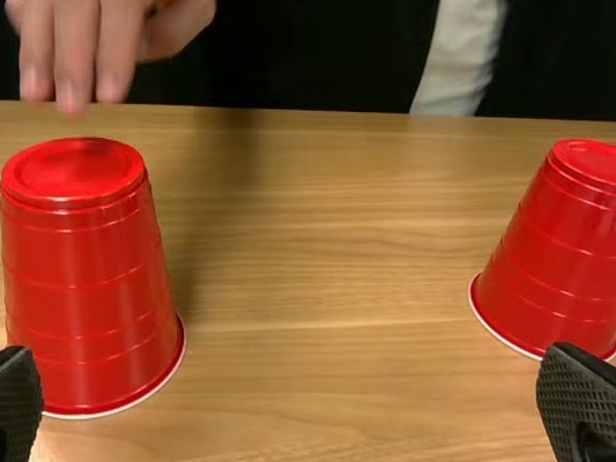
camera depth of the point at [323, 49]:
633 millimeters
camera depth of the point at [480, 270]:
394 millimeters
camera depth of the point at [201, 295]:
337 millimeters
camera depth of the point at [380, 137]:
577 millimeters
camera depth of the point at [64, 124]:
512 millimeters
